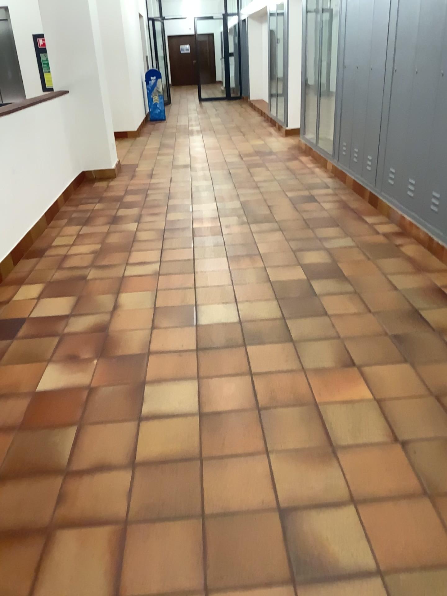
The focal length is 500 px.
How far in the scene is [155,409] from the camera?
2117 millimetres

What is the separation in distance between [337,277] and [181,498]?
6.59ft

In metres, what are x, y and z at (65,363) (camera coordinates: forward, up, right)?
(2.48, -0.36, -0.79)

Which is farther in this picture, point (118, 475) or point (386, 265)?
point (386, 265)

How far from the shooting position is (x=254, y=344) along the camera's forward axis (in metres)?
2.56

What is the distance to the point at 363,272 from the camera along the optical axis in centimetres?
335

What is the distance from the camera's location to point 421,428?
6.36 ft

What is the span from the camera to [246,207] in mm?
4805

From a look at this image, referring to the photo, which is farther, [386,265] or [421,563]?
[386,265]

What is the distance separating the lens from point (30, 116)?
4262mm

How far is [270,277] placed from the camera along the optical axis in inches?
131

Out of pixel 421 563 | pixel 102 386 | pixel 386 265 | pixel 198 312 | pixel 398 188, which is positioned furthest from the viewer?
pixel 398 188

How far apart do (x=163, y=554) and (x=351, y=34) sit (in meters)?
5.02

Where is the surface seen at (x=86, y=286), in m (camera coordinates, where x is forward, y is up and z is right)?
(3.31, 0.03, -0.91)

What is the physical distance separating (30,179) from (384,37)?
3178 millimetres

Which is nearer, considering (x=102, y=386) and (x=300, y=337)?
(x=102, y=386)

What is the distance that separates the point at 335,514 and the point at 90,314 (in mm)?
1864

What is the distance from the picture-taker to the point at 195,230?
14.0 ft

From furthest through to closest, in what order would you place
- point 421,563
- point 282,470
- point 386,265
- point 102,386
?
point 386,265
point 102,386
point 282,470
point 421,563

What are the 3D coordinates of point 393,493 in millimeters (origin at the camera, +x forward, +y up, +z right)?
(1666, -678, 574)

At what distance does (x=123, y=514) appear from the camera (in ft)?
5.35

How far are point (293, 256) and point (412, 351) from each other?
4.59 ft

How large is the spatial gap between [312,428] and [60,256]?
263 cm
